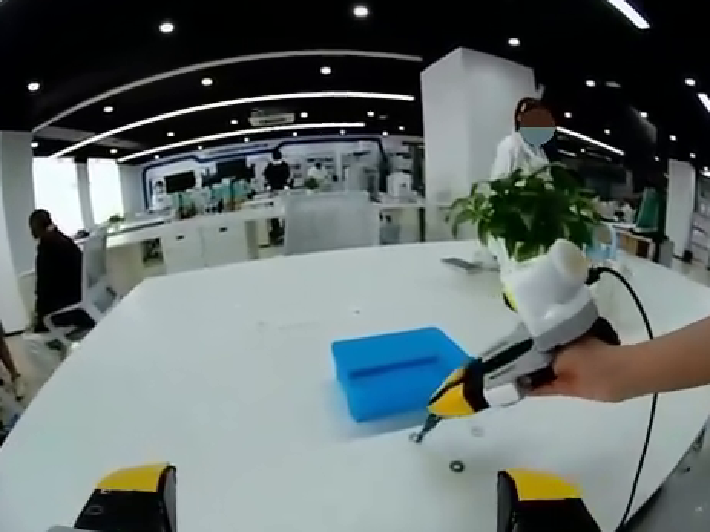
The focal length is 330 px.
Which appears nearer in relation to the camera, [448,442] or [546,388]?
[546,388]

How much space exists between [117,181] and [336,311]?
6411 mm

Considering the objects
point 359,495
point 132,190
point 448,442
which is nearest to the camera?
point 359,495

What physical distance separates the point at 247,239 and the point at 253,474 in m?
2.619

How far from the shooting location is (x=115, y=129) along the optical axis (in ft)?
11.496

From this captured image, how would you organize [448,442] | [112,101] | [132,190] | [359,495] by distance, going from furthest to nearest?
[132,190] > [112,101] > [448,442] > [359,495]

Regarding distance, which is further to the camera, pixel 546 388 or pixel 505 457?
pixel 505 457

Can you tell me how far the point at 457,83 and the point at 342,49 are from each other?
131.4 centimetres

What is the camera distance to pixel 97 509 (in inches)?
1.87

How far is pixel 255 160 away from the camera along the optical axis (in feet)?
17.115

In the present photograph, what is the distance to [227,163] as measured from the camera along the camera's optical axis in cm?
511.2

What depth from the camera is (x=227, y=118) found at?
4914mm

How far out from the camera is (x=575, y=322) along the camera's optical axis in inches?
8.36

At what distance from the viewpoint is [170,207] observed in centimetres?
460.9

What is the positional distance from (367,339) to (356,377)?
58 millimetres

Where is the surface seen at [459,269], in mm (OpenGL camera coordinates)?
(319, -4, -957)

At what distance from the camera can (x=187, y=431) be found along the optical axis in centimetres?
33.5

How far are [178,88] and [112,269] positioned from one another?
2478 millimetres

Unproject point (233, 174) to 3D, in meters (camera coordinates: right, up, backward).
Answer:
(-2.045, 1.640, -5.160)

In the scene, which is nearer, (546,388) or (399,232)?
(546,388)

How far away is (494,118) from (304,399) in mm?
3389

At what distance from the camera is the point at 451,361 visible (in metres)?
0.440

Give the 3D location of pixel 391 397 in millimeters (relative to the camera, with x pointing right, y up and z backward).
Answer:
(45, -155, -360)
